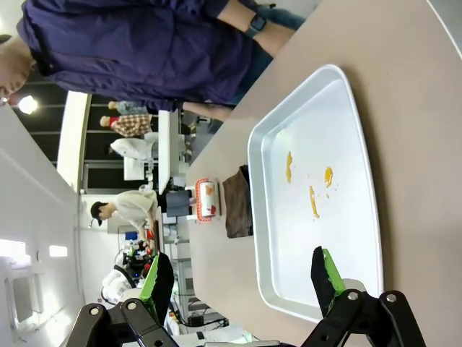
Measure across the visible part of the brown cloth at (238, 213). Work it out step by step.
Physical span ~ 15.4 cm
Edge pixels: (235, 175), (240, 236)
Apparent span = sqrt((240 - 235)**2 + (236 - 175)**2) = 61 px
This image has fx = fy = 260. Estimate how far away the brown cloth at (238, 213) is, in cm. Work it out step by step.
Depth = focal length * physical span / apparent span = 260 * 15.4 / 61 = 65.6 cm
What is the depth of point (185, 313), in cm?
220.3
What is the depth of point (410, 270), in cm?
22.7
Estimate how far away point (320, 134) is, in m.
0.38
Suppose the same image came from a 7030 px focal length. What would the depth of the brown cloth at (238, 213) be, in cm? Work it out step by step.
Depth = focal length * physical span / apparent span = 7030 * 15.4 / 61 = 1774.8 cm
